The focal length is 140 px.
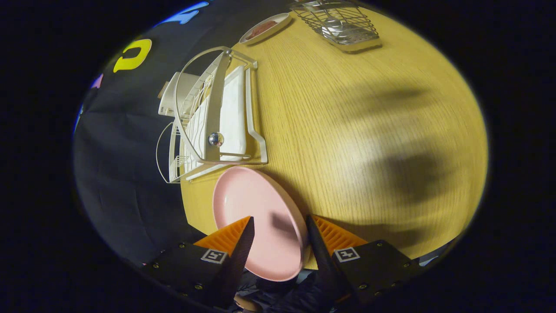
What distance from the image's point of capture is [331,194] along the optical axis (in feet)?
0.429

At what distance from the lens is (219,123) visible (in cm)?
15.1

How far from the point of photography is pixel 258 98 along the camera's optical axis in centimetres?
22.1

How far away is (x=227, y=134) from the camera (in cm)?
25.2

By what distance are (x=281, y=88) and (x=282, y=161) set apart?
0.422 feet

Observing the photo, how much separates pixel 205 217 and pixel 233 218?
0.186m

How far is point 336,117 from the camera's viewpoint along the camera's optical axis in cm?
13.3

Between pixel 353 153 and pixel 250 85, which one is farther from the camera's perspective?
pixel 250 85

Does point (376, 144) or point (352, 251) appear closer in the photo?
point (352, 251)

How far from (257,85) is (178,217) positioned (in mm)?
935

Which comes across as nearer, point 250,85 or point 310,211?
point 310,211

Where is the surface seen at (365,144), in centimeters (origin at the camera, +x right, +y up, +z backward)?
(7.5, 1.8, -11.3)

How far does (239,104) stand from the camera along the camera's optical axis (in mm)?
220

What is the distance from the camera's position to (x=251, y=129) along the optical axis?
0.198m

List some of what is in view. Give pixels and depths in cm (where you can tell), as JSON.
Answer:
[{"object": "small white dish", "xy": [266, 28]}, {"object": "wire basket", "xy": [341, 22]}, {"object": "desk", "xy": [347, 130], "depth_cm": 12.5}, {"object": "shiny chrome knob", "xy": [216, 138], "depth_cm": 13.4}, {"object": "wooden table", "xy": [369, 143], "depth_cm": 11.1}, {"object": "dish rack", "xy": [213, 117], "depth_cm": 14.5}]

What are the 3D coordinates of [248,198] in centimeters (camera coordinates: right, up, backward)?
(-5.1, -6.1, -19.9)

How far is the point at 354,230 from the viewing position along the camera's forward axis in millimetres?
110

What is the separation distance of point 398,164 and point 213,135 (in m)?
0.178
